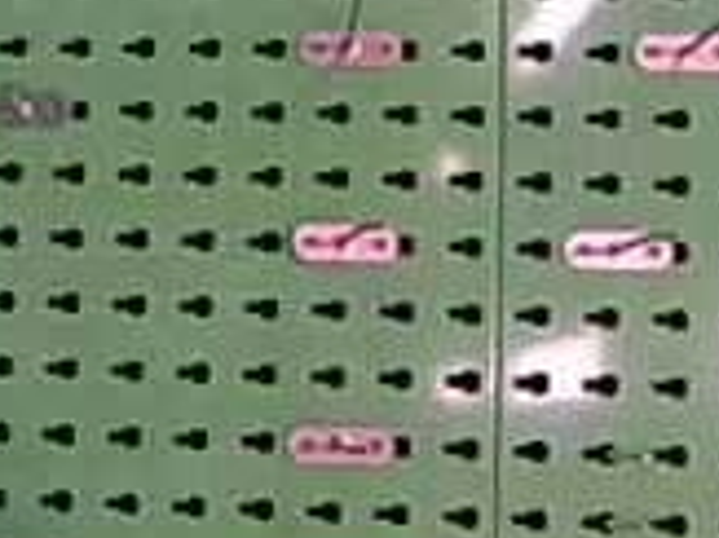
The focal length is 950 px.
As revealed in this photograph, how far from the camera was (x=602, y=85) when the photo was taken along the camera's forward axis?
2.532ft

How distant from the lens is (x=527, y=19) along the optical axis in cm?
77.2

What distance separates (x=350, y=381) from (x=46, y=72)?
13.07 inches

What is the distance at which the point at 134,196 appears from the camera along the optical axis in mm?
714

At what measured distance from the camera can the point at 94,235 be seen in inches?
27.77

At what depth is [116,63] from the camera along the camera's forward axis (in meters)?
0.727

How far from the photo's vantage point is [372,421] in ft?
2.337

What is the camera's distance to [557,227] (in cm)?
75.1

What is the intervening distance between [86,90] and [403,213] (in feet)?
0.851

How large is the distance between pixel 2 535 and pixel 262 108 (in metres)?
0.380

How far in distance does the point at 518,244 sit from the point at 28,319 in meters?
0.370

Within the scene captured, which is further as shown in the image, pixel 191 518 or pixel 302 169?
pixel 302 169

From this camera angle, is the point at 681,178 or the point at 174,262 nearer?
the point at 174,262

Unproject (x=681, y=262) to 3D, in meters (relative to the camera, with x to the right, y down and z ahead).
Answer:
(0.232, -0.003, 0.769)

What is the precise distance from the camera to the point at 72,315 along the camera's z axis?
0.692 m

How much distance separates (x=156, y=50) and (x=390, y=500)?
383 mm

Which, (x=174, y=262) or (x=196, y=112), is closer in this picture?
(x=174, y=262)

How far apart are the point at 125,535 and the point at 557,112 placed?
0.451 metres

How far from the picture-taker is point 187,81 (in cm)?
73.2

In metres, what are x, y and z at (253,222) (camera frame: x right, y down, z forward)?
(-0.081, -0.035, 0.723)

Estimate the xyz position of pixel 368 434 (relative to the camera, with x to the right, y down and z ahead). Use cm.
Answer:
(0.5, 12.2, 71.0)
